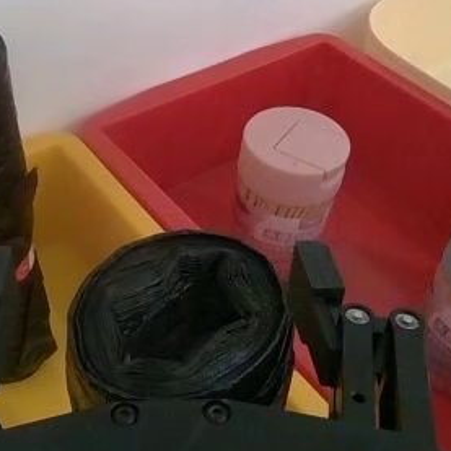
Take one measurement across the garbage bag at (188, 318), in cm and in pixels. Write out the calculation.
True size: about 4.5 cm
Opposite edges: (69, 321), (287, 316)
Size in the image = sqrt((287 - 69)^2 + (321 - 316)^2) = 218 px
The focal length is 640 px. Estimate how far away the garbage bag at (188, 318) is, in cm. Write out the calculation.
Depth = focal length * true size / size in the image = 640 * 4.5 / 218 = 13.2 cm
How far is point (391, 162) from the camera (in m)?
0.384
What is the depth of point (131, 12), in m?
0.310
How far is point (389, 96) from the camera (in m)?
0.373
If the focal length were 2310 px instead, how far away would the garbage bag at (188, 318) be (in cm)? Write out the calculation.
Depth = focal length * true size / size in the image = 2310 * 4.5 / 218 = 47.7 cm
